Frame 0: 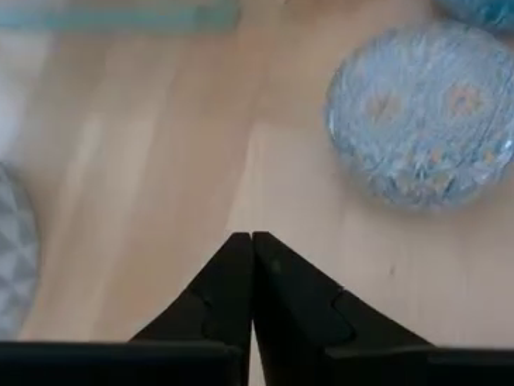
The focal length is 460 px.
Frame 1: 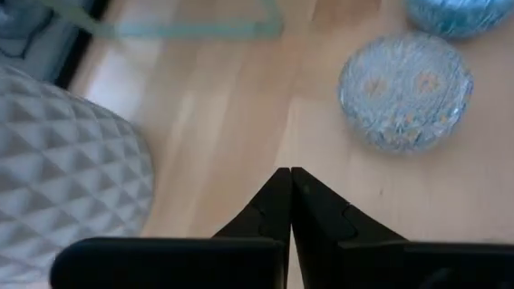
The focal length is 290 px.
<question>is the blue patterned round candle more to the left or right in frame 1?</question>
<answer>Right.</answer>
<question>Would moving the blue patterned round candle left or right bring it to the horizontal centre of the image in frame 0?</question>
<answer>Left.</answer>
